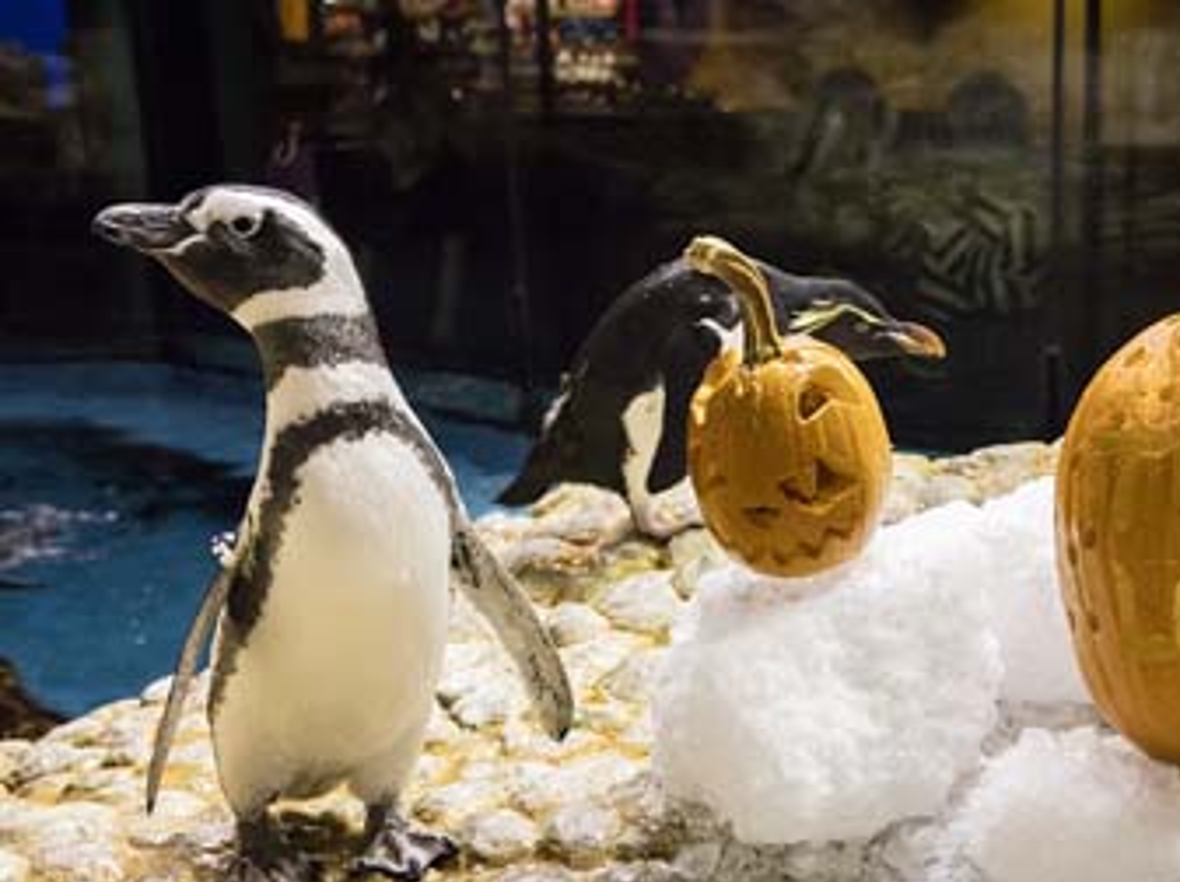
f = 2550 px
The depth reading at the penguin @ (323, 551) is 6.5 ft.
